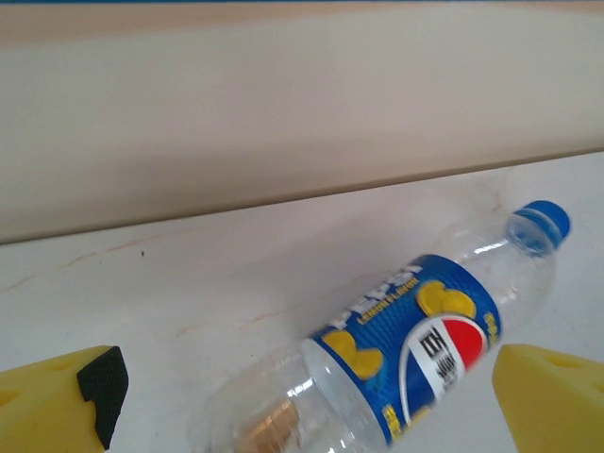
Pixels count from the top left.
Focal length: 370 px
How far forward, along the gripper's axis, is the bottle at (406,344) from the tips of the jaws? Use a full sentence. The forward distance from the fingertips along the gripper's pointing direction to the bottle at (406,344) is 4.6 cm.
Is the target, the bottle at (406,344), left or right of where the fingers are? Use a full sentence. For alignment with the bottle at (406,344), the direction of travel is right.
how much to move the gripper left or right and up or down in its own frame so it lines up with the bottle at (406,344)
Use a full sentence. The in-plane displacement from the gripper axis to the bottle at (406,344) amounts to 4.1 cm to the right and 3.7 cm down.
